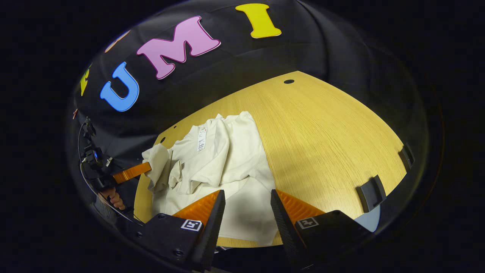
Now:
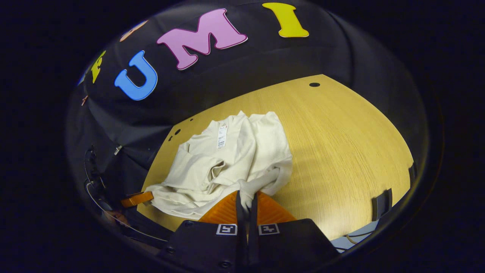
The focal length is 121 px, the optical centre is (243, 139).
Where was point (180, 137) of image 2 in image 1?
[165, 145]
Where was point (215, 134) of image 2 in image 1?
[195, 138]
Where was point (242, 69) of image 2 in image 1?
[217, 74]
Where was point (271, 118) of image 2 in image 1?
[244, 118]
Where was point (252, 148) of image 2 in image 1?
[225, 146]
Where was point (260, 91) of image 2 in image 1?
[237, 93]
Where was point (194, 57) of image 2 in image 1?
[172, 65]
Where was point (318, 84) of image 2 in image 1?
[292, 80]
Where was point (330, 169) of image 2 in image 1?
[304, 160]
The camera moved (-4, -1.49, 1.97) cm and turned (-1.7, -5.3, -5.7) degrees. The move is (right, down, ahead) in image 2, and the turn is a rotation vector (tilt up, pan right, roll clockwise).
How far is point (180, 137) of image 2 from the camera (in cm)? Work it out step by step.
Same point in image 1: (165, 145)
Lens distortion: too large to triangulate
Depth by eye ≈ 64.4 cm
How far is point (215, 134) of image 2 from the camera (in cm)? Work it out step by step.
Same point in image 1: (195, 138)
Lens distortion: small
With the camera's turn undone = (195, 138) rotated by (1.7, 5.3, 5.7) degrees = (208, 130)
Shift in x = 208 − 215 = -7 px, too small to triangulate
Depth by eye ≈ 49.5 cm
